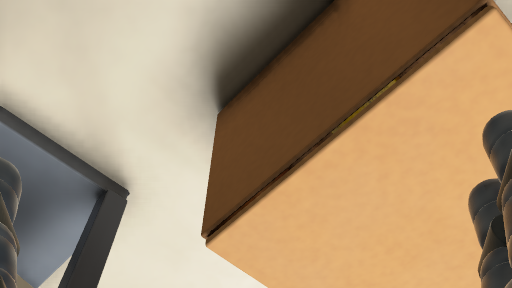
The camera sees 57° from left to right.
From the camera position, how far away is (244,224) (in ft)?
0.801

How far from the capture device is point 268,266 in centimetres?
26.0

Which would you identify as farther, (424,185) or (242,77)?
(242,77)

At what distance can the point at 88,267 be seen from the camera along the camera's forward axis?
32.7cm

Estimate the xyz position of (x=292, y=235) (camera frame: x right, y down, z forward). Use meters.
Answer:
(0.019, 0.048, 0.248)

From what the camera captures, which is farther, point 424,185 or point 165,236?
point 165,236

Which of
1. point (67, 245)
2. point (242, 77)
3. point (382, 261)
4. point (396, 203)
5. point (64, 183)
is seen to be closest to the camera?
point (396, 203)

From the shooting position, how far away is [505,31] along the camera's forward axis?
7.50 inches

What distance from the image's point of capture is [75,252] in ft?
1.127

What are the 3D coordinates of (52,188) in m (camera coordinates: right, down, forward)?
(-0.169, 0.037, 0.394)

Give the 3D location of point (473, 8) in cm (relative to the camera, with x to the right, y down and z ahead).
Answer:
(8.9, -5.5, 19.4)

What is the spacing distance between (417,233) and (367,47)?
100 millimetres

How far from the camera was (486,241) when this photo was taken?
10.5 centimetres

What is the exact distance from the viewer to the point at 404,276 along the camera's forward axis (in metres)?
0.265

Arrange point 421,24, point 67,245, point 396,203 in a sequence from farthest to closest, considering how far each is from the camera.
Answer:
point 67,245
point 396,203
point 421,24

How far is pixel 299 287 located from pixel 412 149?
0.104m

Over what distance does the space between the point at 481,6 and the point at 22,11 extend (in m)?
0.294

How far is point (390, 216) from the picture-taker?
0.242 meters

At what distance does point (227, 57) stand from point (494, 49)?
0.199 meters

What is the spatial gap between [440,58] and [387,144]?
0.045 m

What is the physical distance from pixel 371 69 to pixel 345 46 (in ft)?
0.146

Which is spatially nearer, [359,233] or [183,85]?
[359,233]

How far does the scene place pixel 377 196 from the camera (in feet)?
0.770
